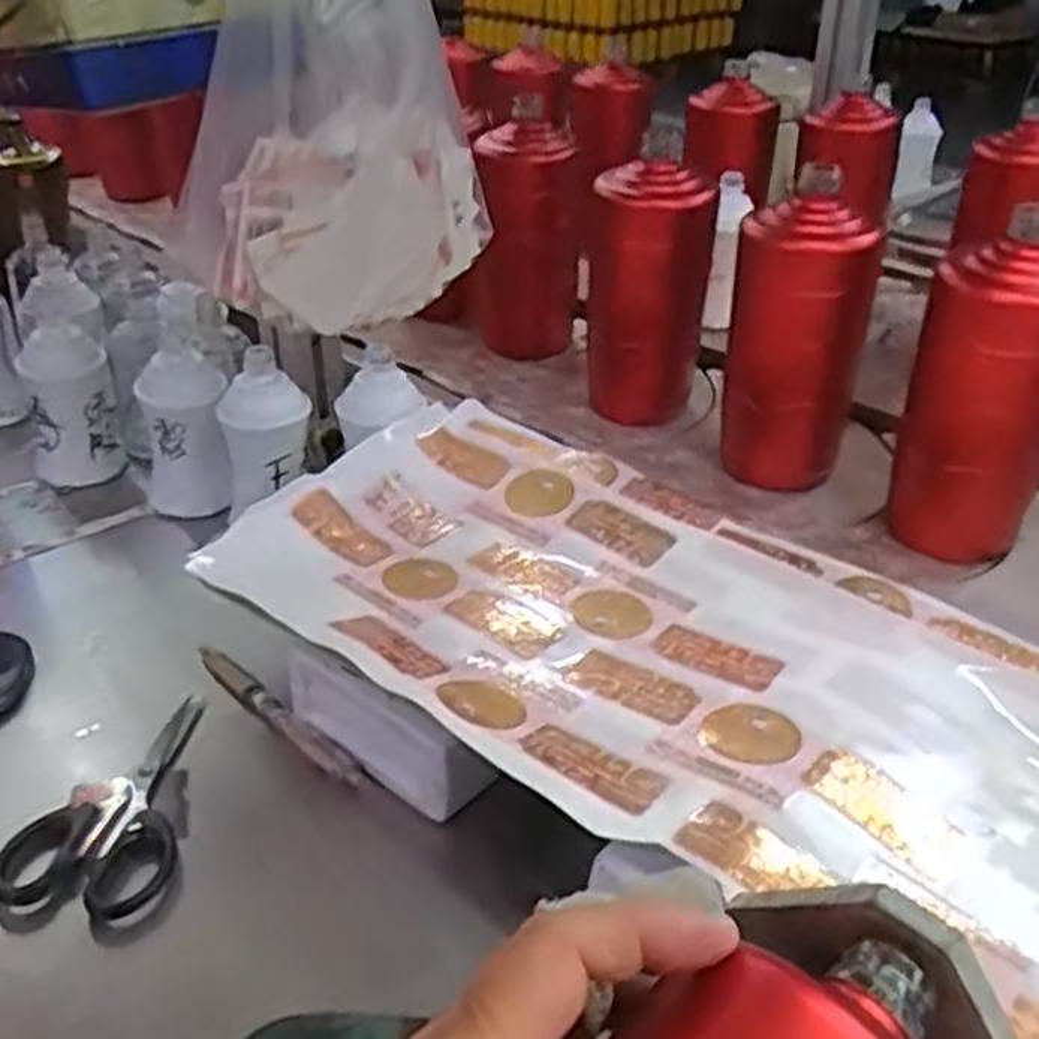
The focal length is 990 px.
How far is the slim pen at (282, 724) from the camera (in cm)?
50.4
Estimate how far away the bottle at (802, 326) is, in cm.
61.7
